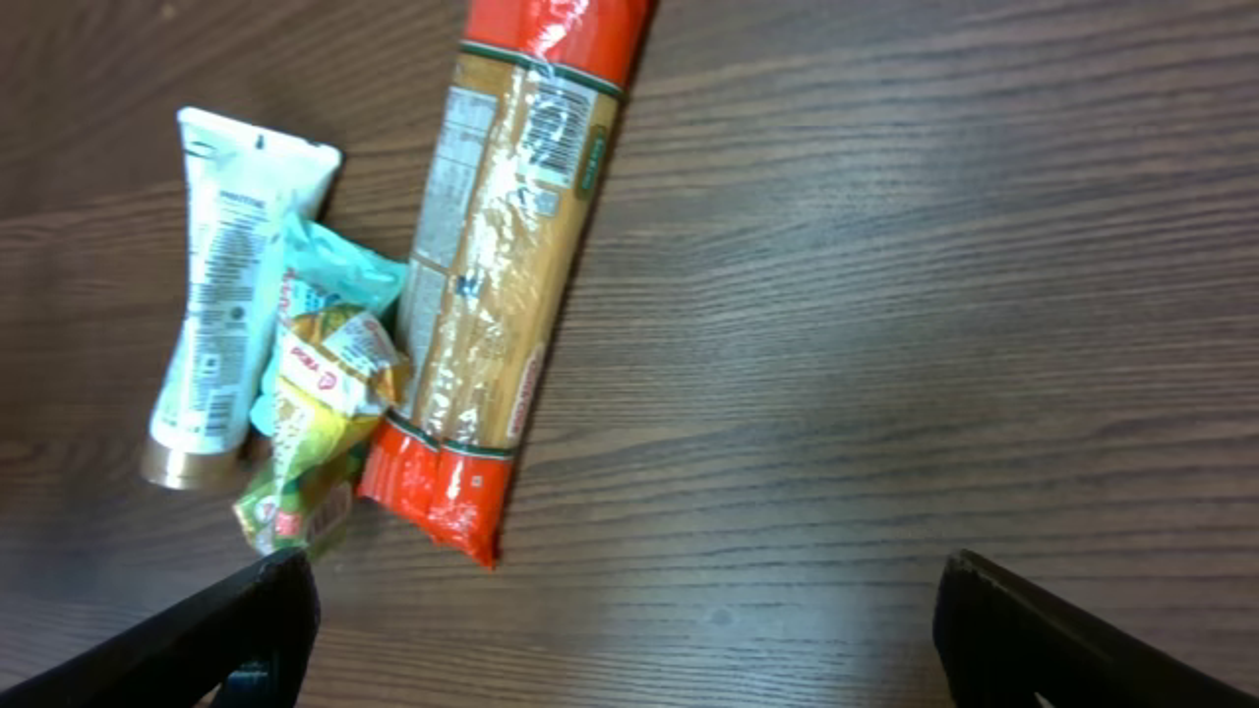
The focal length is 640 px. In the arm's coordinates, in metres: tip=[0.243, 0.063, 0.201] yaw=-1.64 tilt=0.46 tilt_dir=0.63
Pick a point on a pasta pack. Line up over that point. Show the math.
Pasta pack: at (500, 276)
Spot straight below the gripper: (762, 391)
Gap right in the image ≈ -0.117 m
Gap up in the image ≈ 0.052 m
Image right, in the arm's axes = (cos(yaw), sin(yaw)) = (cos(-1.64), sin(-1.64)) = (-0.069, -0.998)
Image up, in the arm's axes = (-sin(yaw), cos(yaw)) = (0.998, -0.069)
Move = gap right × image right + gap up × image up = -0.117 × (-0.069, -0.998) + 0.052 × (0.998, -0.069) = (0.060, 0.113) m
New position = tip + move = (0.243, 0.063) + (0.060, 0.113) = (0.303, 0.176) m
Length of the move = √(0.060² + 0.113²) = 0.128 m
Lined up already (within 0.02 m)? 0.128 ≥ 0.02, so no
